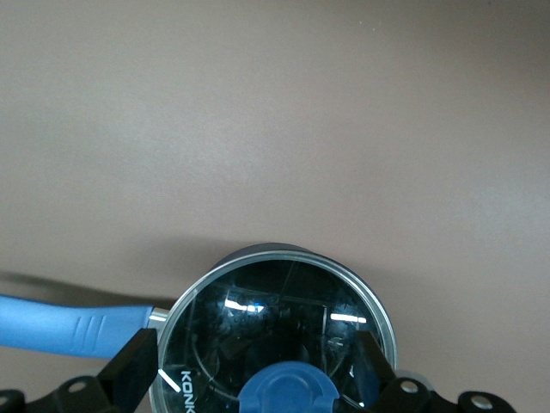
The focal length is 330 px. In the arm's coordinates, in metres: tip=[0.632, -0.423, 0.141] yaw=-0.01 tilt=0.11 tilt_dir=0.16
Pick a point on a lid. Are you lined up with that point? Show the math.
Lid: at (275, 331)
Going straight down, the gripper lands at: (253, 301)
Offset right in the image ~ 0.013 m
Offset up in the image ~ -0.019 m
Image right, in the arm's axes = (cos(yaw), sin(yaw)) = (cos(-0.01), sin(-0.01)) = (1.000, -0.010)
Image up, in the arm's axes = (-sin(yaw), cos(yaw)) = (0.010, 1.000)
Move = offset right * image right + offset up * image up = 0.013 * (1.000, -0.010) + (-0.019) * (0.010, 1.000) = (0.013, -0.019) m
New position = tip + move = (0.632, -0.423) + (0.013, -0.019) = (0.645, -0.442) m
Length of the move = sqrt(0.013**2 + (-0.019)**2) = 0.023 m
Lined up (within 0.02 m)? 0.023 >= 0.02, so no
